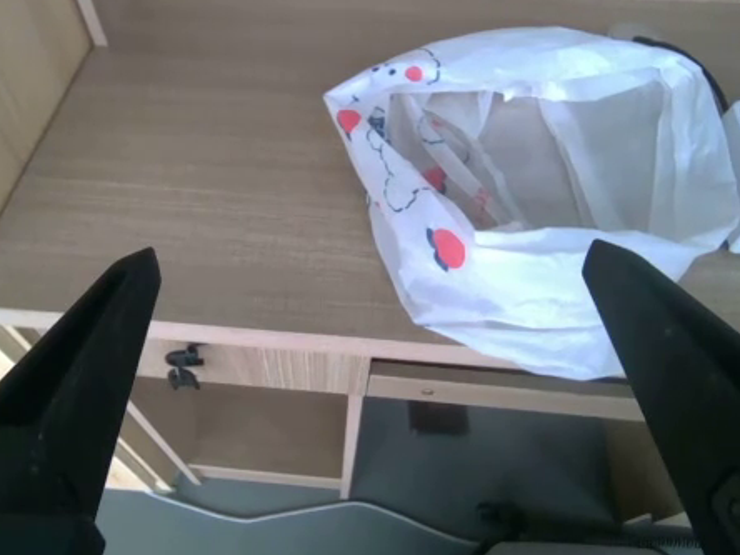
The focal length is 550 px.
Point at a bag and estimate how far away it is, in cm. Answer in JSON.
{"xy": [535, 135], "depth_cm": 49.1}
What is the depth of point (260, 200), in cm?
45.4
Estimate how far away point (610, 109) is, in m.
0.47
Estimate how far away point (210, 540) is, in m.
0.95
